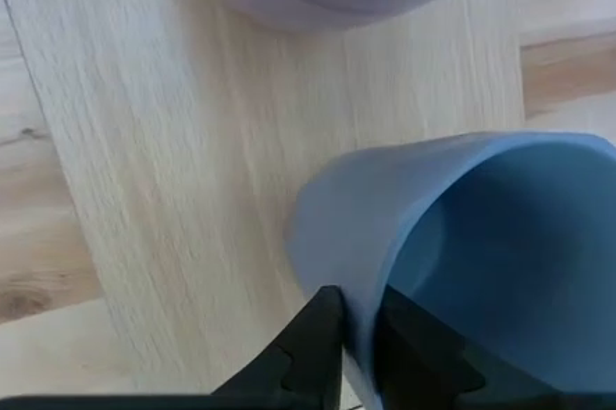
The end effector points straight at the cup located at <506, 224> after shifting 0.06 meters to the right and 0.00 meters up.
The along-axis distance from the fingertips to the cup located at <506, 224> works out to 0.05 meters.
